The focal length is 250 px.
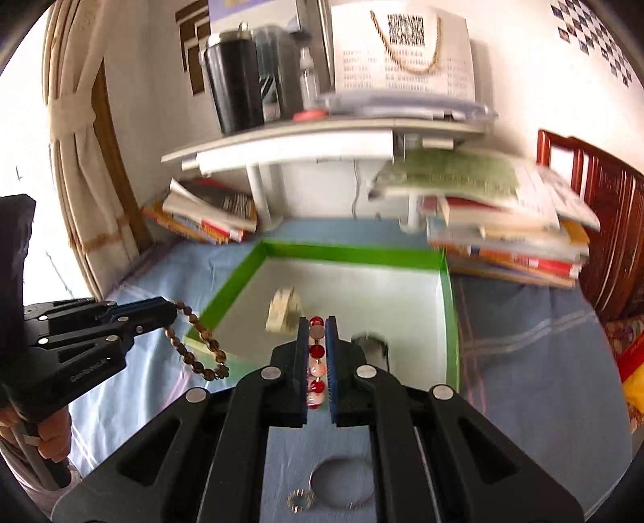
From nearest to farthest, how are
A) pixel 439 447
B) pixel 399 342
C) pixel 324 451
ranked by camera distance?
pixel 439 447, pixel 324 451, pixel 399 342

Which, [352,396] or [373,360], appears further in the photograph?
[373,360]

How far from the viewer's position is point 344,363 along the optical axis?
8.6 cm

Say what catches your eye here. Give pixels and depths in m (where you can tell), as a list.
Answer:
- brown beads (197,346): 0.228 m
- thin silver bangle (342,483)
- box (354,254): 0.344 m

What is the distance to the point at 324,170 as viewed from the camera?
54.9 cm

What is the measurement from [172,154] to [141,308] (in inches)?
10.79

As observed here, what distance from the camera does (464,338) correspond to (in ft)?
0.878

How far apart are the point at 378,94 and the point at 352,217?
0.365 meters

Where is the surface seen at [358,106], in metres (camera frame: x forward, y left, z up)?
(0.258, -0.048, 0.190)

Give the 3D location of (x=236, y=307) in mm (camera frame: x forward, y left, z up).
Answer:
(328, 115, -64)

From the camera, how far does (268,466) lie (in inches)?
7.02

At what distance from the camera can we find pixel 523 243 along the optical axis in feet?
0.876

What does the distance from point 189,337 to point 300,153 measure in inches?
9.32

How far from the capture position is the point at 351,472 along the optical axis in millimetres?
168

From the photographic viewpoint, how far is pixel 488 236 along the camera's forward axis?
27.6 centimetres

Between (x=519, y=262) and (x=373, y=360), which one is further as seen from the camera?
(x=519, y=262)

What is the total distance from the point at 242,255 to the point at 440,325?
37.6cm

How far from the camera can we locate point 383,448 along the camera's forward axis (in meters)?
0.045
